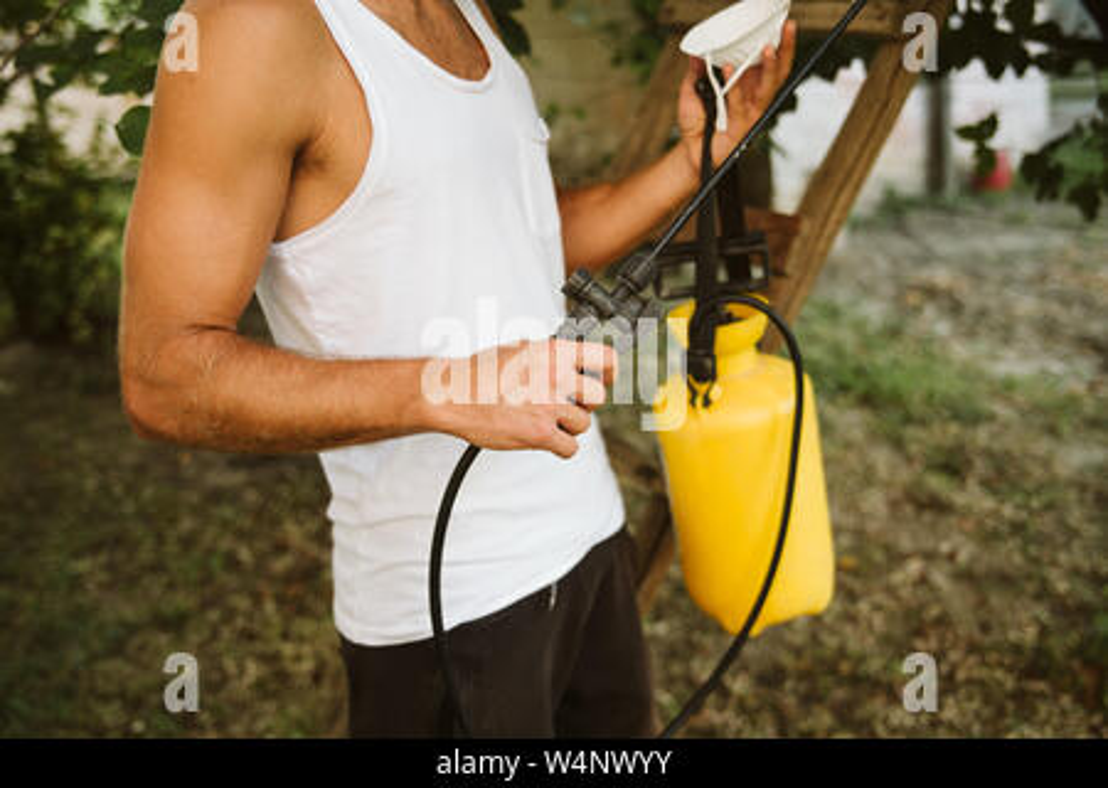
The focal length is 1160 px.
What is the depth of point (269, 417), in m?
0.83
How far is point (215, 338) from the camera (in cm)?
82.2
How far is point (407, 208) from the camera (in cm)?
89.2
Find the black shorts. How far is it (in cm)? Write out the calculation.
Position in the image: (523, 666)
Edge pixels: (350, 707), (641, 634)
Size in pixels = √((641 − 350)² + (707 − 634)²) = 300 px
True size ≈ 27.0 cm
Depth = focal length × true size / size in pixels = 1160 × 27.0 / 300 = 104.4 cm
